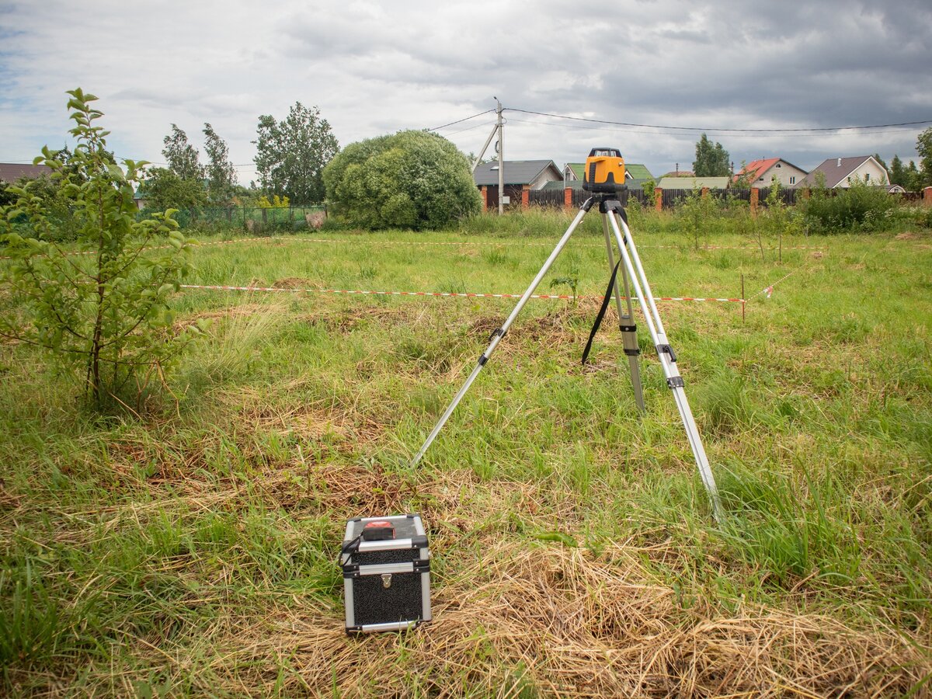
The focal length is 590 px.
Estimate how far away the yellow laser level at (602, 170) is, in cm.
302.1
